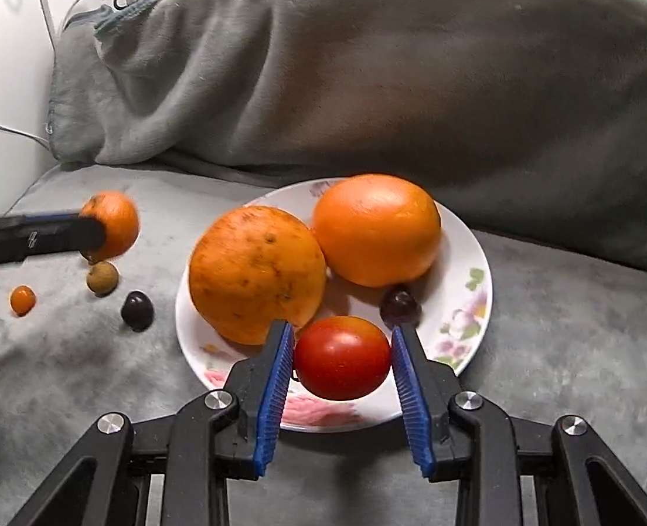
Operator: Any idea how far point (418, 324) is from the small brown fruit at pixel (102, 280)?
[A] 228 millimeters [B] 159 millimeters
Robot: [A]
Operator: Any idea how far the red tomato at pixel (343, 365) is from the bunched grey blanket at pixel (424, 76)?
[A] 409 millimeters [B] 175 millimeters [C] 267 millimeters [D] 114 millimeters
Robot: [B]
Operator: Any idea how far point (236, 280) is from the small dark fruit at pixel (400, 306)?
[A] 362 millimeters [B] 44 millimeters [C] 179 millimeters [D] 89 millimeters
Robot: [D]
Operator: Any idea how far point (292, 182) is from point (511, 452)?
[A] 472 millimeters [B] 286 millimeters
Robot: [B]
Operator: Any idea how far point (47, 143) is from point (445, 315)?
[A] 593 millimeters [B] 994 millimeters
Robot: [A]
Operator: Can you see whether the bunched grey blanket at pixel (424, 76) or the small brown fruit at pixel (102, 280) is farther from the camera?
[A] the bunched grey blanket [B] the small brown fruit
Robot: [B]
